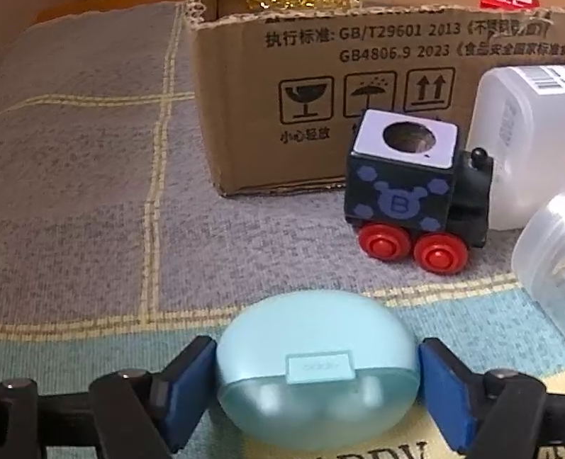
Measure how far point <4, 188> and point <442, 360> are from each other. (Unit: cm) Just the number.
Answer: 20.7
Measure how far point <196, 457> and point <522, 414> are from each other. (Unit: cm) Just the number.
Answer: 9.6
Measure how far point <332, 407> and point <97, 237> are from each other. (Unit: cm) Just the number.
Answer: 12.2
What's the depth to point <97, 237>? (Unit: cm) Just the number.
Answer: 20.4
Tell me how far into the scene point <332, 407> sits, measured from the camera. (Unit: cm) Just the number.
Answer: 13.0
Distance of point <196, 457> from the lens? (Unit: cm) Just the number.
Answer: 14.2
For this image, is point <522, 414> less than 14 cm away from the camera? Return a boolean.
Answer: true
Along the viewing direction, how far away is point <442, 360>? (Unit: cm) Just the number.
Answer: 12.4
